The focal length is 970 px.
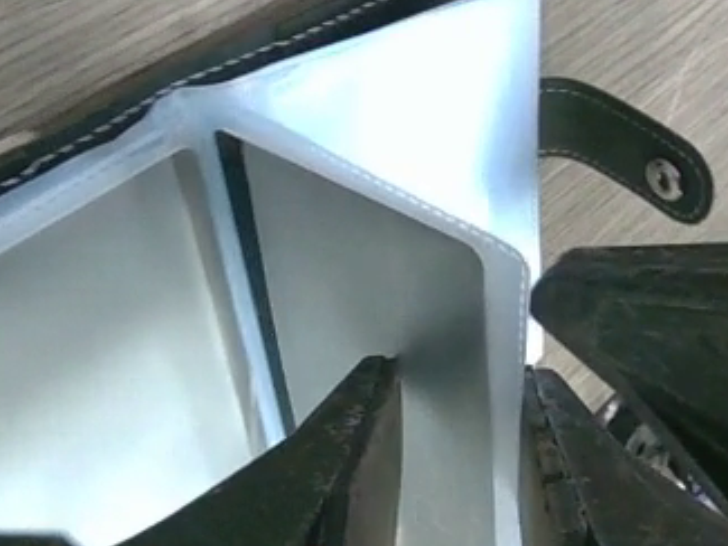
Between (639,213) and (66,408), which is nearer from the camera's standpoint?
(66,408)

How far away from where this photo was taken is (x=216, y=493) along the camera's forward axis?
0.308 feet

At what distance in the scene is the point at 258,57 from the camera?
0.526 ft

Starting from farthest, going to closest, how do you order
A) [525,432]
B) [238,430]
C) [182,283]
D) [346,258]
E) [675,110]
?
1. [675,110]
2. [238,430]
3. [182,283]
4. [346,258]
5. [525,432]

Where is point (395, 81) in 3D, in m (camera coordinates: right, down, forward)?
(0.006, -0.033, 0.167)

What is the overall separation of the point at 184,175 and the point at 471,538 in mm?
74

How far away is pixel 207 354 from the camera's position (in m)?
0.178

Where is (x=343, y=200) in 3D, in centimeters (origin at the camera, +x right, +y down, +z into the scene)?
(-0.2, -1.0, 13.7)

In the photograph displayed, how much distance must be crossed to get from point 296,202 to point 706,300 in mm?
73

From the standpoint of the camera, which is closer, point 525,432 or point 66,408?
point 525,432

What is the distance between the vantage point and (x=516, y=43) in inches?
7.06

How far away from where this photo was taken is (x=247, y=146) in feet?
0.487

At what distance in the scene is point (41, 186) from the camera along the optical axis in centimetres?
14.3

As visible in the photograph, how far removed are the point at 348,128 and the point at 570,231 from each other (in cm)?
11.2

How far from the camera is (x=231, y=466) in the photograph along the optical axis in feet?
0.644

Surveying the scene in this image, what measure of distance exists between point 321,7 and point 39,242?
0.060m

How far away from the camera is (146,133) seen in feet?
0.491
